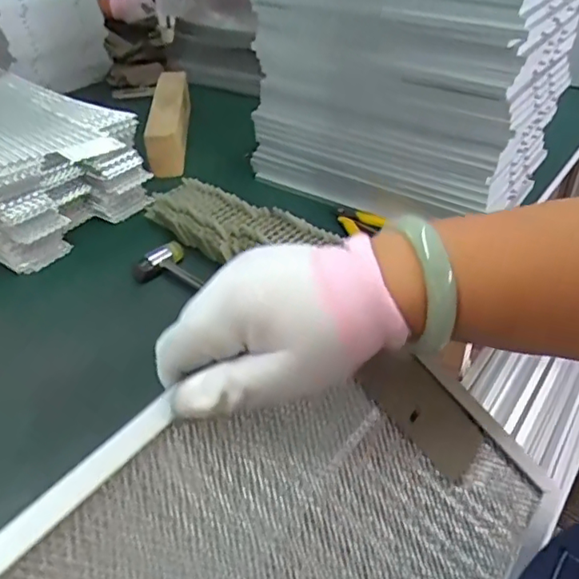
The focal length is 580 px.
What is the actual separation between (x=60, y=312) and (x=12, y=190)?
14.5 centimetres

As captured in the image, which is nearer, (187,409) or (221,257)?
(187,409)

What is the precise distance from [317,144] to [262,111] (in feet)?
0.31

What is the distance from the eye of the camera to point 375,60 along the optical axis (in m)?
0.68

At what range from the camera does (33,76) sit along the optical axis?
1024 mm

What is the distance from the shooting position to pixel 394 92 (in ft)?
2.21

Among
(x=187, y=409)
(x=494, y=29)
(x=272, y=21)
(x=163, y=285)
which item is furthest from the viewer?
(x=272, y=21)

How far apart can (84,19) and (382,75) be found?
26.17 inches

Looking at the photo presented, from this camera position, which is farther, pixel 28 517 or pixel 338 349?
pixel 338 349

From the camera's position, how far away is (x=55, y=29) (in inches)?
40.70

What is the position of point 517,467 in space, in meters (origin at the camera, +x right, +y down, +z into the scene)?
(0.139, 0.108, 0.354)

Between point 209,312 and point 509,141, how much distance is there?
47.4 centimetres

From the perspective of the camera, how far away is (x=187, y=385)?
26.7 cm

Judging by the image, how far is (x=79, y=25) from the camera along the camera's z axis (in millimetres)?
1065

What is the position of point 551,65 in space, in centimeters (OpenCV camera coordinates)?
(29.4, -25.1, 65.2)

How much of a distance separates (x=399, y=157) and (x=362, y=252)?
1.467ft

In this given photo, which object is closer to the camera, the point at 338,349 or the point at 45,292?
the point at 338,349

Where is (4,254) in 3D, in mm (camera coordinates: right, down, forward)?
(-325, -40, 663)

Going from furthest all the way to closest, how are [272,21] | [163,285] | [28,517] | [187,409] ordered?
[272,21]
[163,285]
[187,409]
[28,517]

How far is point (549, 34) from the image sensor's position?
616mm

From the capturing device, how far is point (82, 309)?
603mm

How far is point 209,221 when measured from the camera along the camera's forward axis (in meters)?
0.67

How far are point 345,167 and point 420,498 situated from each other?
496 mm
